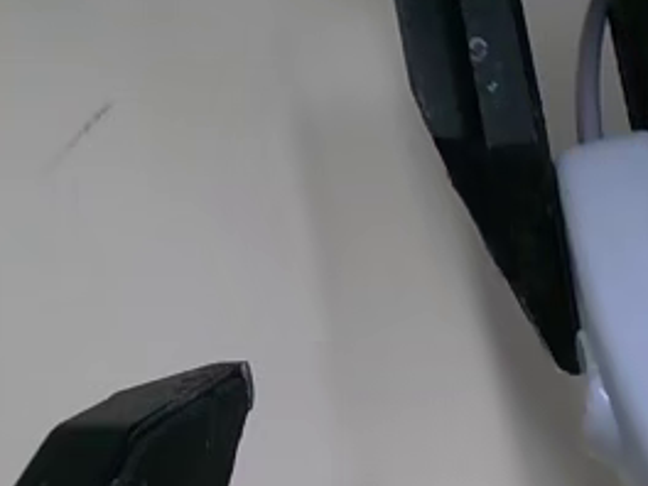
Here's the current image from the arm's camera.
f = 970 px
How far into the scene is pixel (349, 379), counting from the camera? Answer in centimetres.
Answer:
19.6 cm.
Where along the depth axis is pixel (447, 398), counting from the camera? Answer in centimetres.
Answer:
19.2 cm from the camera.
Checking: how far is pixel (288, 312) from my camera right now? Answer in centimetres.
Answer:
The camera is 20.5 cm from pixel (288, 312).
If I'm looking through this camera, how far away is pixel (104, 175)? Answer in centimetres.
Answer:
Maybe 22.8 cm.
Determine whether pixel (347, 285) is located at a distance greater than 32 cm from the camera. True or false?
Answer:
false
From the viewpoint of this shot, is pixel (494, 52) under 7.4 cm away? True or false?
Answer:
false
